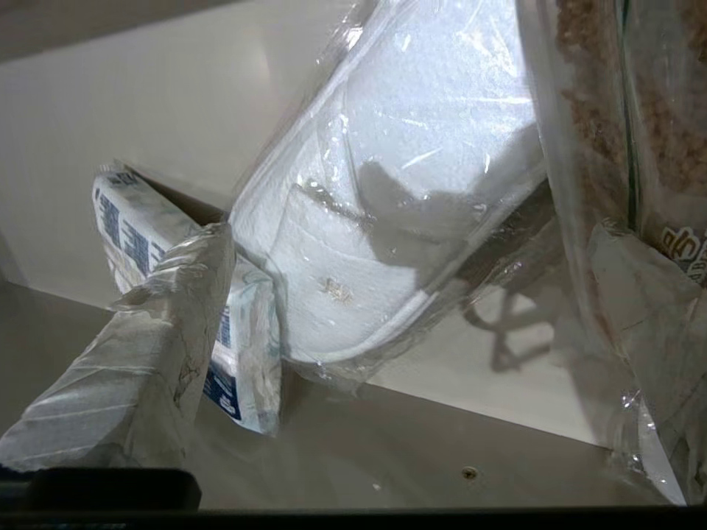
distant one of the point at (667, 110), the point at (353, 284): The point at (353, 284)
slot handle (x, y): Not found
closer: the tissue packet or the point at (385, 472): The point at (385, 472)
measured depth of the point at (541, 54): 102 mm
